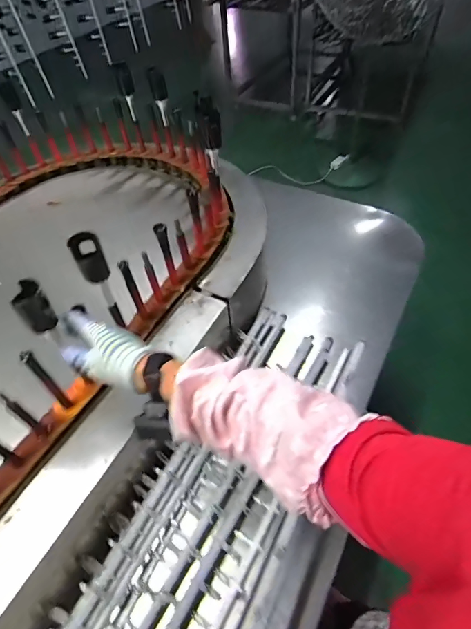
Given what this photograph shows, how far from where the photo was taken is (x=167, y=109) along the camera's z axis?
0.993m

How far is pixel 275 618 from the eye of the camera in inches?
23.95

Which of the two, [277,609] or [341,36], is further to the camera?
[341,36]

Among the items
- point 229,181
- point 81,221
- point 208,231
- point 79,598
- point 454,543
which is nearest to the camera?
point 454,543

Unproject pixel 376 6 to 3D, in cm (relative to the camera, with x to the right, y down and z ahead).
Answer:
(76.3, -167.1, 210.2)

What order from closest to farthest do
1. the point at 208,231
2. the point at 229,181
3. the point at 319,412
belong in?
1. the point at 319,412
2. the point at 208,231
3. the point at 229,181

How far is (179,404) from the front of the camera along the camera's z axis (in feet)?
1.355

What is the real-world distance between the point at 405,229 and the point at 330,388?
1.943ft

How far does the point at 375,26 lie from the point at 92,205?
2042 millimetres

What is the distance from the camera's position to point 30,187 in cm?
110.5

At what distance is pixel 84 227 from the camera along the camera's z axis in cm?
110.3

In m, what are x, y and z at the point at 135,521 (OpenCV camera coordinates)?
(-0.166, 0.345, 0.645)

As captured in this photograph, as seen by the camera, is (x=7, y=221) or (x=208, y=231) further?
(x=7, y=221)

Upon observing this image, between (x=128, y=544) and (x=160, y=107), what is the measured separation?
3.204 ft

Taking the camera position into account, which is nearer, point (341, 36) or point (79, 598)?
point (79, 598)

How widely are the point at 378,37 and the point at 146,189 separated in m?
1.959

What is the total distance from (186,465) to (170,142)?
83.0 centimetres

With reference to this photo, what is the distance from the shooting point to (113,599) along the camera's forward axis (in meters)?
0.590

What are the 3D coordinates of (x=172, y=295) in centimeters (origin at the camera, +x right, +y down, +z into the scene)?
(-12.8, -3.8, 78.3)

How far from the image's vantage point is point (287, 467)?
1.158ft

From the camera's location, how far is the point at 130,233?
1.113m

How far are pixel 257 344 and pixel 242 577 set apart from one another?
1.409 ft

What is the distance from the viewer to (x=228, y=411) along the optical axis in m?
0.400
